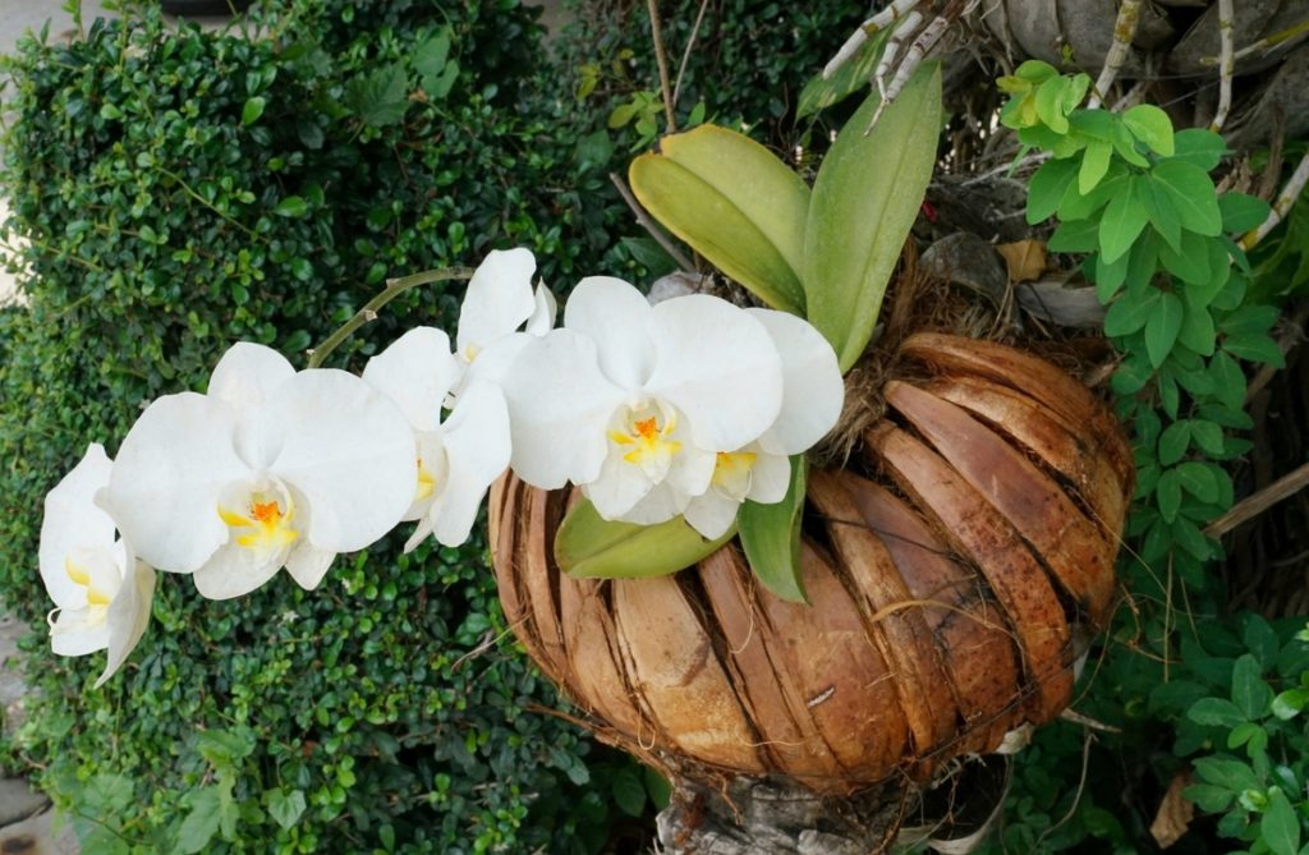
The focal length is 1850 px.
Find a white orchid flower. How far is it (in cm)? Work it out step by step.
Location: (262, 474)
Edges: (110, 505), (412, 440)
Span in pixels = sqrt((412 - 110)^2 + (505 - 440)^2) = 309 px
True span ≈ 9.7 cm
Depth = focal length * true span / span in pixels = 1850 * 9.7 / 309 = 58.1 cm
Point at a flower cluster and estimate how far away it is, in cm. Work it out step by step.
Location: (439, 445)
Edges: (46, 531), (831, 354)
Span in pixels = sqrt((831 - 46)^2 + (531 - 354)^2) = 805 px
True span ≈ 26.0 cm
Depth = focal length * true span / span in pixels = 1850 * 26.0 / 805 = 59.8 cm
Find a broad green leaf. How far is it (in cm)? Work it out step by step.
Location: (867, 210)
Edges: (840, 367), (922, 65)
Span in pixels = sqrt((922 - 840)^2 + (367 - 65)^2) = 313 px
True span ≈ 11.8 cm
Depth = focal length * true span / span in pixels = 1850 * 11.8 / 313 = 69.7 cm
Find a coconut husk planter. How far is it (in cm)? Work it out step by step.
Location: (882, 610)
Edges: (595, 731), (1129, 469)
Span in pixels = sqrt((1129 - 595)^2 + (731 - 469)^2) = 595 px
True span ≈ 21.8 cm
Depth = focal length * true span / span in pixels = 1850 * 21.8 / 595 = 67.8 cm
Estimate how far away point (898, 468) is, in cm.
67.6
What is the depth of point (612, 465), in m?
0.608
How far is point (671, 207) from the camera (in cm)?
72.9
